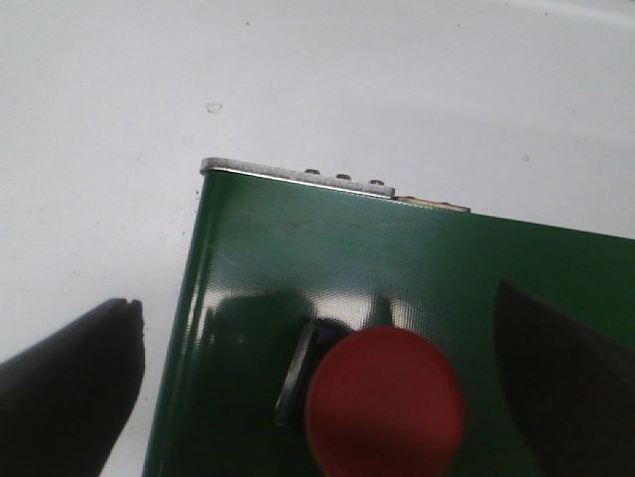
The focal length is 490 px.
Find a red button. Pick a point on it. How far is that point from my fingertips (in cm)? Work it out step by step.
Where the fingertips would meet: pixel (316, 357), depth ~ 11.6 cm
Red button: pixel (384, 416), depth ~ 11.6 cm
Forward = object depth - fingertip depth = 11.6 - 11.6 = 0.0 cm
Right of the fingertips ~ 1.6 cm
Down from the fingertips ~ 1.4 cm
Total distance = sqrt(forward**2 + right**2 + down**2) = sqrt(0.0**2 + 1.6**2 + 1.4**2) = 2.1 cm
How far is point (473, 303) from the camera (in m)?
0.20
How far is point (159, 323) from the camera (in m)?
0.25
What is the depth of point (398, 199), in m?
0.20
